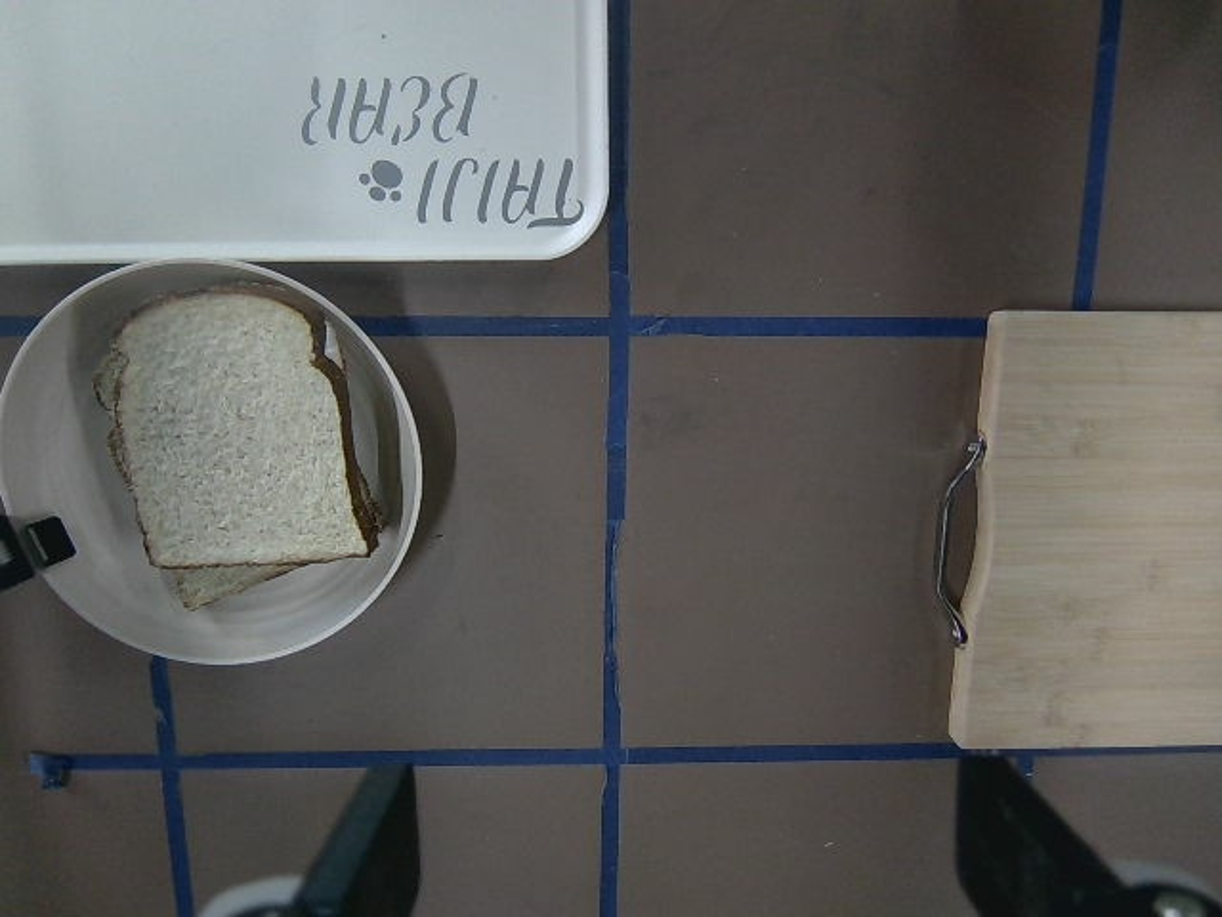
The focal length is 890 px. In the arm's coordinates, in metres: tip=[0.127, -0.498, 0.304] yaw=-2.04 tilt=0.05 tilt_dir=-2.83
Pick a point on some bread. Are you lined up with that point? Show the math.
Bread: at (222, 392)
Where the gripper would land: (616, 481)
Offset right in the picture ~ -0.185 m
Offset up in the picture ~ 0.054 m
Picture right, in the arm's axes = (cos(yaw), sin(yaw)) = (cos(-2.04), sin(-2.04)) = (-0.452, -0.892)
Picture up, in the arm's axes = (-sin(yaw), cos(yaw)) = (0.892, -0.452)
Move = offset right * picture right + offset up * picture up = -0.185 * (-0.452, -0.892) + 0.054 * (0.892, -0.452) = (0.132, 0.141) m
Target = tip + move = (0.127, -0.498) + (0.132, 0.141) = (0.259, -0.357) m
Distance to move = sqrt(0.132**2 + 0.141**2) = 0.193 m
Lined up (within 0.02 m)? 0.193 >= 0.02, so no
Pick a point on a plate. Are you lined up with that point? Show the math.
Plate: at (58, 472)
Where the gripper would land: (616, 481)
Offset right in the picture ~ -0.282 m
Offset up in the picture ~ 0.014 m
Picture right, in the arm's axes = (cos(yaw), sin(yaw)) = (cos(-2.04), sin(-2.04)) = (-0.452, -0.892)
Picture up, in the arm's axes = (-sin(yaw), cos(yaw)) = (0.892, -0.452)
Move = offset right * picture right + offset up * picture up = -0.282 * (-0.452, -0.892) + 0.014 * (0.892, -0.452) = (0.140, 0.245) m
Target = tip + move = (0.127, -0.498) + (0.140, 0.245) = (0.267, -0.253) m
Distance to move = sqrt(0.140**2 + 0.245**2) = 0.282 m
Lined up (within 0.02 m)? 0.282 >= 0.02, so no
